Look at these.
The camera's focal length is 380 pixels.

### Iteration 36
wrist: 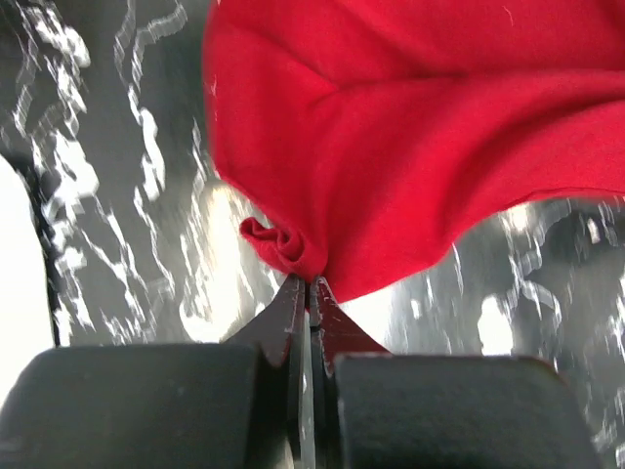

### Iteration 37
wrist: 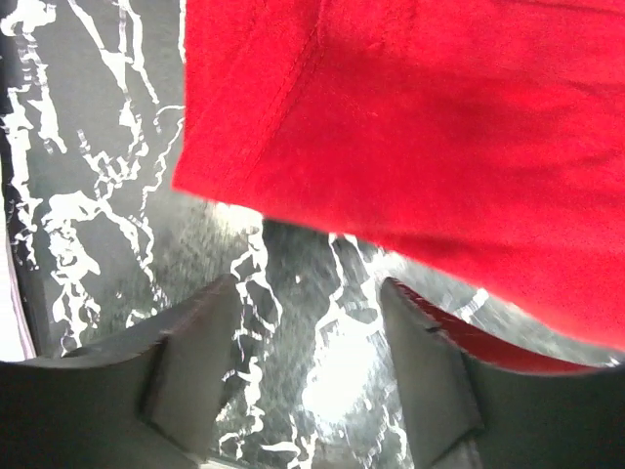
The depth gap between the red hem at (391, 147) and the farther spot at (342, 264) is 3.8 cm.
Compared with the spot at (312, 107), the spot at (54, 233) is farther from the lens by 5.4 cm.
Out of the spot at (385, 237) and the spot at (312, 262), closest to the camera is the spot at (385, 237).
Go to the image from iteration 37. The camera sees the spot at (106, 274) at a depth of 19.1 cm.
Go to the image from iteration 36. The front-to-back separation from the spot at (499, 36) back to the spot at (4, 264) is 4.5 cm.
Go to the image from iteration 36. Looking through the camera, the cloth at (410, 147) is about 21.7 cm away.
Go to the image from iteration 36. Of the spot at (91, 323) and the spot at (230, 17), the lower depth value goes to the spot at (230, 17).
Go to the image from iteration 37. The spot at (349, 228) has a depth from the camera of 14.6 cm.
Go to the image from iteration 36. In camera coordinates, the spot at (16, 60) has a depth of 24.0 cm.
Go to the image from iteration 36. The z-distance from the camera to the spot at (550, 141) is 22.4 cm.
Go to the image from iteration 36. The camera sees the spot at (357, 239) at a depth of 21.6 cm.
